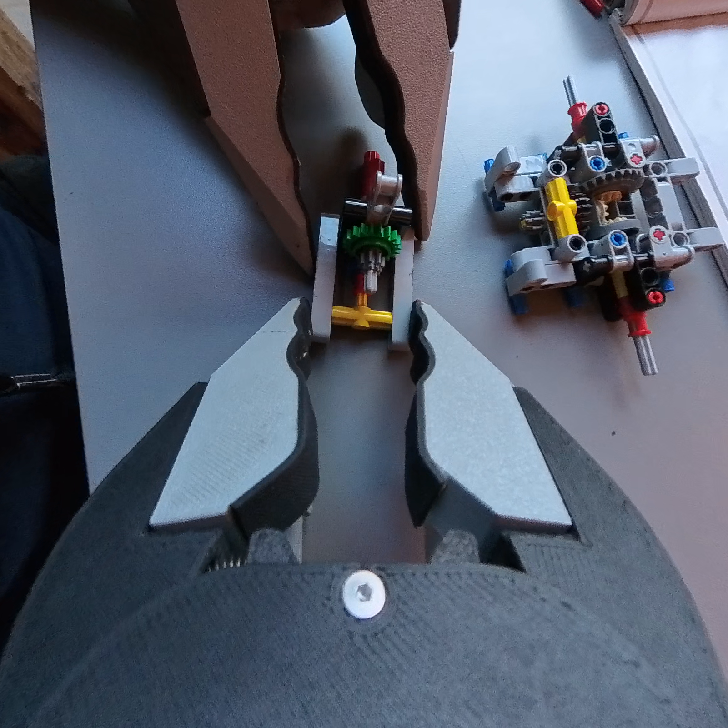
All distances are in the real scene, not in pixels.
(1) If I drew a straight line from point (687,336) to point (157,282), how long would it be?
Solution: 226 mm
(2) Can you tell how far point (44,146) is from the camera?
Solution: 807 mm
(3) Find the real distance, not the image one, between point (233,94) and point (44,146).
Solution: 1073 mm
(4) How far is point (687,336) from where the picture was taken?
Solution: 157 mm
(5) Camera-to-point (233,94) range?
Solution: 106 mm
